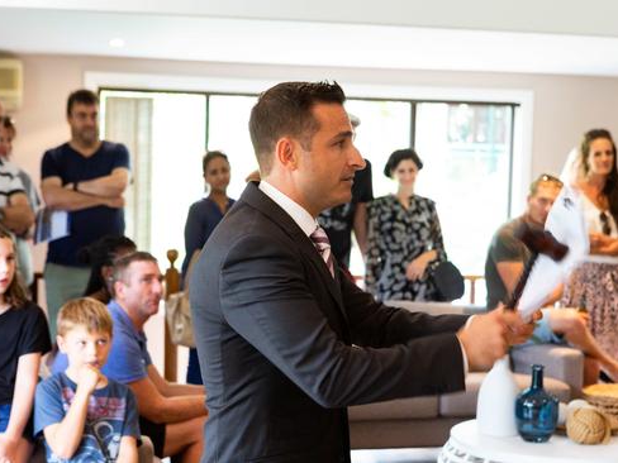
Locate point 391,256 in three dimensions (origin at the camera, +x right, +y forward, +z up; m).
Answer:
(0.42, 5.57, -0.12)

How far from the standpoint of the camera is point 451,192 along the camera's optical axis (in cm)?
763

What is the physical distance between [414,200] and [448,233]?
202 centimetres

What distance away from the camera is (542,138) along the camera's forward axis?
7.35 metres

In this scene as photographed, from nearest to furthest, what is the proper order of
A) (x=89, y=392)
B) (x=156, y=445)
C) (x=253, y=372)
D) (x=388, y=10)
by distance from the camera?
(x=253, y=372)
(x=89, y=392)
(x=156, y=445)
(x=388, y=10)

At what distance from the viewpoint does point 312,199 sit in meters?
1.83

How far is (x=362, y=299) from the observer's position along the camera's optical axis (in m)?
2.06

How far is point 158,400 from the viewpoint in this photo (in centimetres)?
359

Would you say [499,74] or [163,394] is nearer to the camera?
[163,394]

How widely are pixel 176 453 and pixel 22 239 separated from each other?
1564mm

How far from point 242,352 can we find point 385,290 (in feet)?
12.8

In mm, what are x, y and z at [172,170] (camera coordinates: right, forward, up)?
(-872, 7137, 394)

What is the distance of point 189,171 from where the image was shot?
717 centimetres

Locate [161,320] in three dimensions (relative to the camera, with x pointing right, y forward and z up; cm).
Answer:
(-91, 691, -55)

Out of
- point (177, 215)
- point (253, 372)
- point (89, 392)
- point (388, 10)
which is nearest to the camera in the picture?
point (253, 372)

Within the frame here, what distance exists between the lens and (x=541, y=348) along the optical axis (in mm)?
5127

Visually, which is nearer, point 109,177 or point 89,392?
point 89,392

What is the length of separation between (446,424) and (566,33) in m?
1.96

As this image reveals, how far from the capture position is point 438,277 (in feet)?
18.2

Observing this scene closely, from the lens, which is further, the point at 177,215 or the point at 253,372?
the point at 177,215

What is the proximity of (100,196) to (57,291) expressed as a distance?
0.47m

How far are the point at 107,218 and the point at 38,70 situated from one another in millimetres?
1845

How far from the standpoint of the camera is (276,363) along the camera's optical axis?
1.64 m
